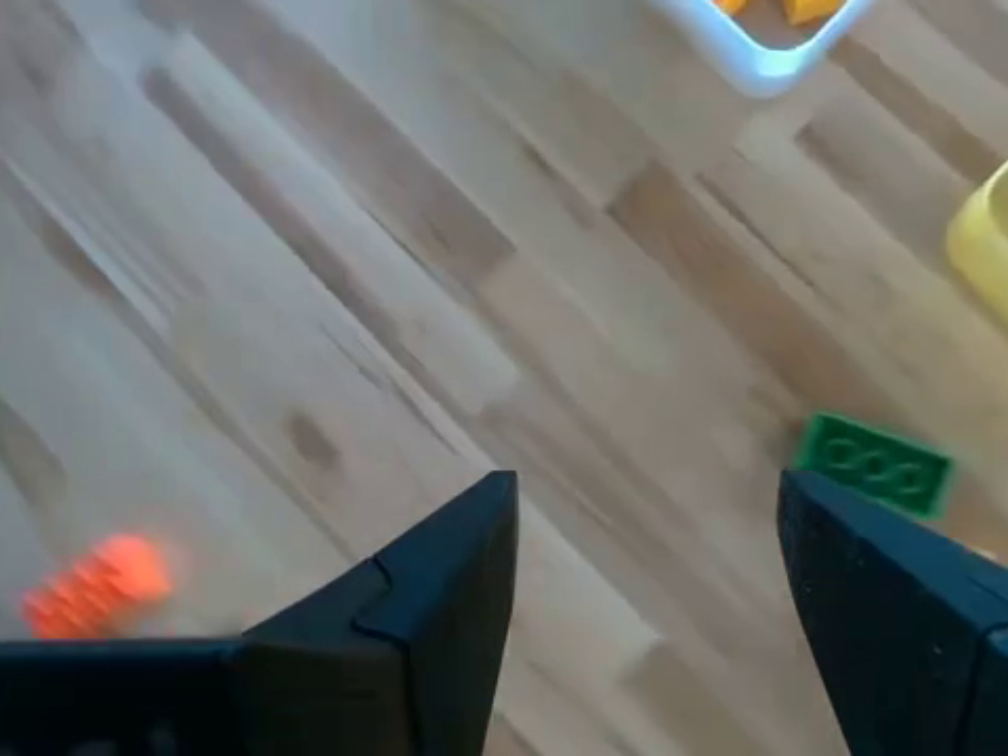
Query: open gripper how much for the studded orange block at 118,580 (cm)? A rough figure will do. Tell me briefly.
Result: 4 centimetres wide.
Query: Longest visible extent of the studded orange block at 118,580 (cm)? A rough figure will do. Tell me briefly.
Result: I'd say 7 centimetres.
